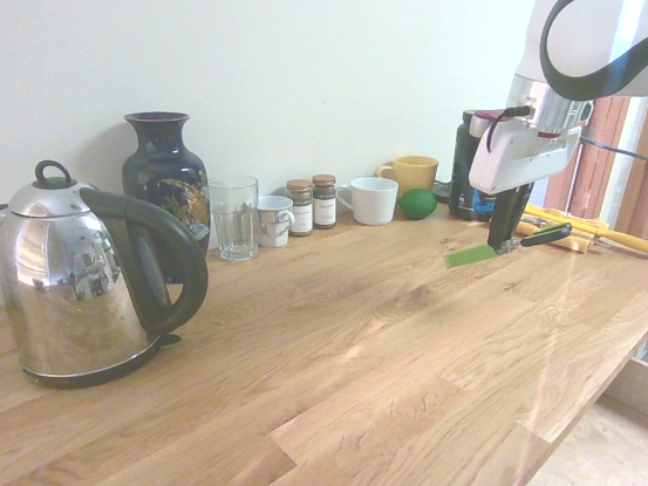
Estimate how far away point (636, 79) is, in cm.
38.9
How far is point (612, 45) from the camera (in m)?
0.37
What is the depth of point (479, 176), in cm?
52.7
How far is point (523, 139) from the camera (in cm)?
51.5
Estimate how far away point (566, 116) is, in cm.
51.8
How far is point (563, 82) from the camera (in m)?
0.41
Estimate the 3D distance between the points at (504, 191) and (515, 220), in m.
0.05
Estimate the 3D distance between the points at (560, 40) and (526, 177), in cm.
19.8
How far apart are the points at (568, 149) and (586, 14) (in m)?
0.27
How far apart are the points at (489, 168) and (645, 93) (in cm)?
16.4
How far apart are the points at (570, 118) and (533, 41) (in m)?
0.10
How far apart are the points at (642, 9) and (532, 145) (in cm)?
20.4
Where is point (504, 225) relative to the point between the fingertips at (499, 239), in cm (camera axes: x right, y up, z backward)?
-0.2, 1.8, 2.9
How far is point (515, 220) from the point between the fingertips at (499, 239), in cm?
3.6
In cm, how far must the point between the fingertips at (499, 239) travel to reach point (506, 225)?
3.7
